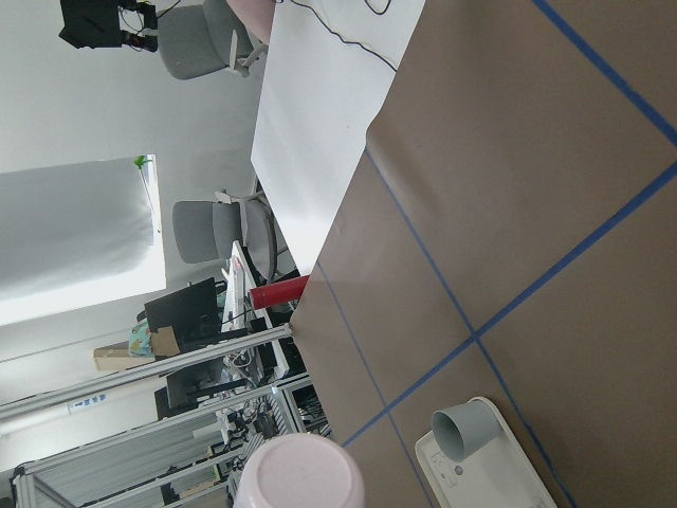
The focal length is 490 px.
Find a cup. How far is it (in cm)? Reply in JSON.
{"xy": [463, 428], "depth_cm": 70.1}
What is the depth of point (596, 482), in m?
0.604
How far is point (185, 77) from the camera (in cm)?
227.5
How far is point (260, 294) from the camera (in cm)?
143.1
